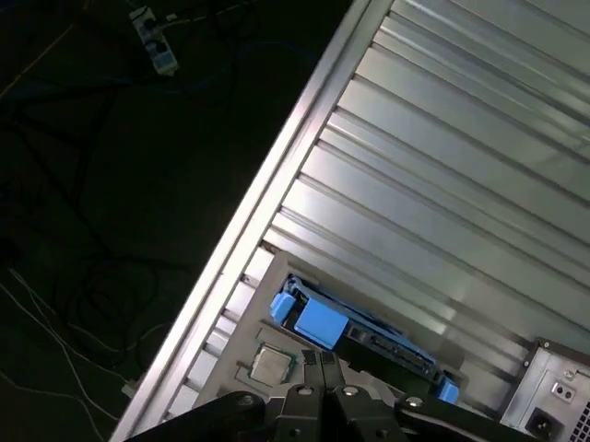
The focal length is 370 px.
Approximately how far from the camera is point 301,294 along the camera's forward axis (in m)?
0.226

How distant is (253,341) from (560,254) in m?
0.331

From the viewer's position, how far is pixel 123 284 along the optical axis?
1196 mm

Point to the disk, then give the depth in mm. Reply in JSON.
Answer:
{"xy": [323, 323], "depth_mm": 213}

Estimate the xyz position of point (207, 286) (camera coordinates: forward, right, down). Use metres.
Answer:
(0.369, -0.088, 0.062)

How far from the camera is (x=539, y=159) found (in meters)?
0.381

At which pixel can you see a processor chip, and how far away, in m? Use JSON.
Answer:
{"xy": [268, 365], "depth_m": 0.348}

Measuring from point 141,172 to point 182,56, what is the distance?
41.3 centimetres

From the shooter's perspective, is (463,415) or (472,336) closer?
(463,415)

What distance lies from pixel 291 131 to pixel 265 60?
969 mm

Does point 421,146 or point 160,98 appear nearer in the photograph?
point 421,146

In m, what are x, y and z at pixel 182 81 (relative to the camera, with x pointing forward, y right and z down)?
(1.211, -0.375, -0.483)

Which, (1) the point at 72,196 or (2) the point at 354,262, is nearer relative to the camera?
(2) the point at 354,262

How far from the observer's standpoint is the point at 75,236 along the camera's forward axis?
1.193 metres

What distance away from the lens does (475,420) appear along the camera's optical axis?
0.320 ft

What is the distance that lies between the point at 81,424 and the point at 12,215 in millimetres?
727

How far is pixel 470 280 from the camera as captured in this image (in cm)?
37.5

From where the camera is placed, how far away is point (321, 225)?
0.374 m

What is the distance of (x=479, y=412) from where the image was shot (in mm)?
369
